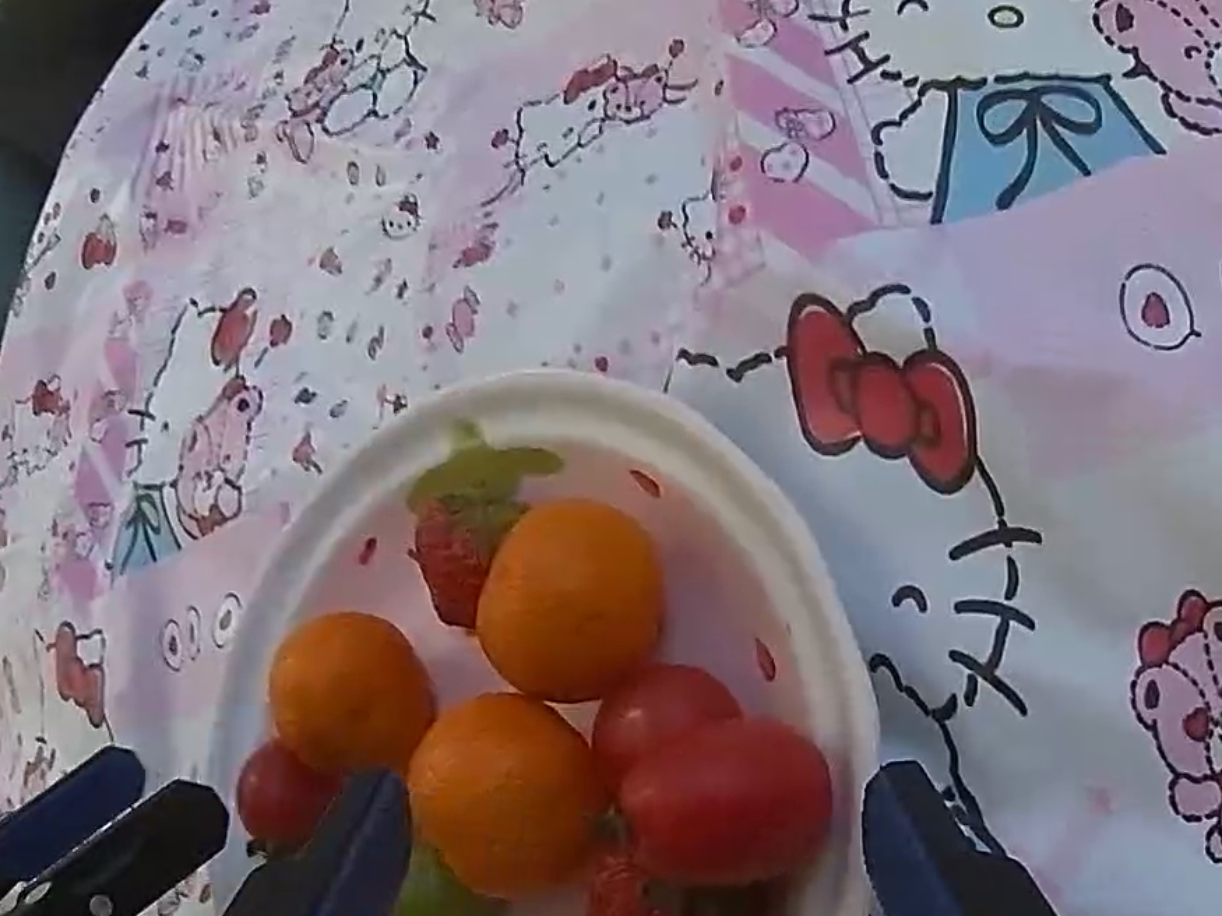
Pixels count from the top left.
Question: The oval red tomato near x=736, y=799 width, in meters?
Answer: About 0.034 m.

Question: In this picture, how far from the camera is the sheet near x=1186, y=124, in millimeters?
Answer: Roughly 129 mm from the viewpoint.

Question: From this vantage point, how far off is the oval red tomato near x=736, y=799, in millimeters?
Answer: Roughly 134 mm.

